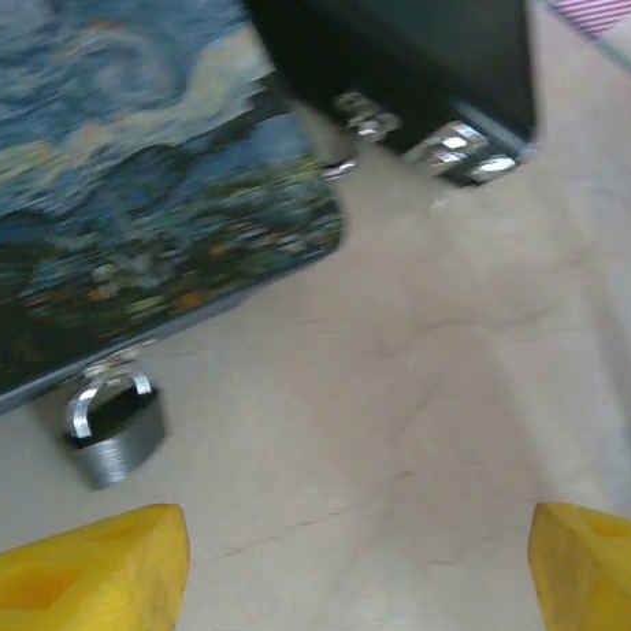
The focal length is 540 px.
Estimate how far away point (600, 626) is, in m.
0.070
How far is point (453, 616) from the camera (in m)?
0.266
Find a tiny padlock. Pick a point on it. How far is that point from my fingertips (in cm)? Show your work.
Where the fingertips would meet: at (358, 533), depth ≈ 9.3 cm
Tiny padlock: at (112, 437), depth ≈ 16.7 cm
Ahead = object depth − fingertip depth = 16.7 − 9.3 = 7.4 cm
Right of the fingertips ≈ -7.6 cm
Down from the fingertips ≈ -0.2 cm
Distance = √(ahead² + right² + down²) = √(7.4² + (-7.6)² + (-0.2)²) = 10.6 cm
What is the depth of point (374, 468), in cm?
25.9
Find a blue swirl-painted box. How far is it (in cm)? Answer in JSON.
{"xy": [122, 178], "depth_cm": 14.0}
